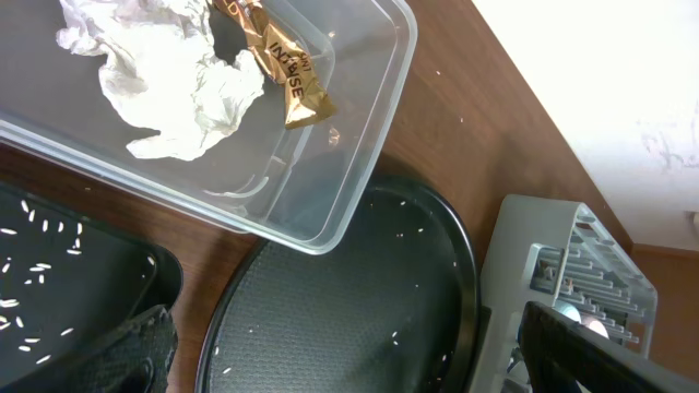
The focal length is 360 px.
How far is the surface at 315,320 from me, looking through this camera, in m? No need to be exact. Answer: Roughly 0.34 meters.
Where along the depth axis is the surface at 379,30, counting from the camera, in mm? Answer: Estimated at 268 millimeters.
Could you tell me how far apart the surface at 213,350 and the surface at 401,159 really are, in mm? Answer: Approximately 267 millimeters.
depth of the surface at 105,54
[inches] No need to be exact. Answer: Looks like 9 inches.
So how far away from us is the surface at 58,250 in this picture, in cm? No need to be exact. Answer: 22 centimeters, roughly.
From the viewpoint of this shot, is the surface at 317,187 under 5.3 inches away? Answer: No.
